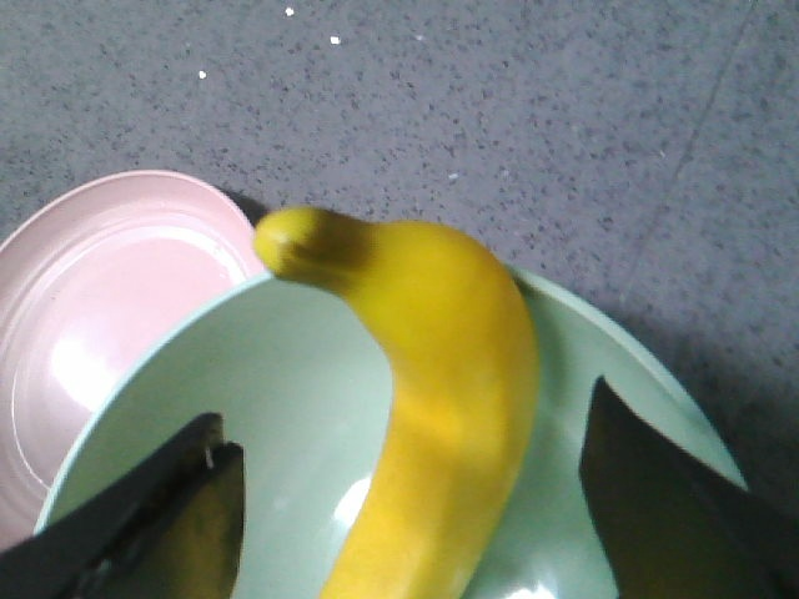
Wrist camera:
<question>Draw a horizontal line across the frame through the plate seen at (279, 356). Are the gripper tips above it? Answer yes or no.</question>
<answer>No.</answer>
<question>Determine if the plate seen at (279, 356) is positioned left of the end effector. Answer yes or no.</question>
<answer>Yes.</answer>
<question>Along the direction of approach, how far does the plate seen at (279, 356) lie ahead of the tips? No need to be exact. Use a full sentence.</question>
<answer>Ignoring sideways offset, the plate seen at (279, 356) is ahead of the fingertips along the gripper's pointing direction by 10 cm.</answer>
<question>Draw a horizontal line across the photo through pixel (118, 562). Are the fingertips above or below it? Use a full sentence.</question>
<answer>In the photo, the fingertips are above pixel (118, 562).</answer>
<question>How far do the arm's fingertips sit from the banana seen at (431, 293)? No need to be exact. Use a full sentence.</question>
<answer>The distance separating the banana seen at (431, 293) from the fingertips is 4 cm.</answer>
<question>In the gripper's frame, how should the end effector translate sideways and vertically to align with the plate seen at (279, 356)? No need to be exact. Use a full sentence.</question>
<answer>To line the gripper up with the plate seen at (279, 356) in its own frame, it should move 4 cm left and 3 cm down.</answer>
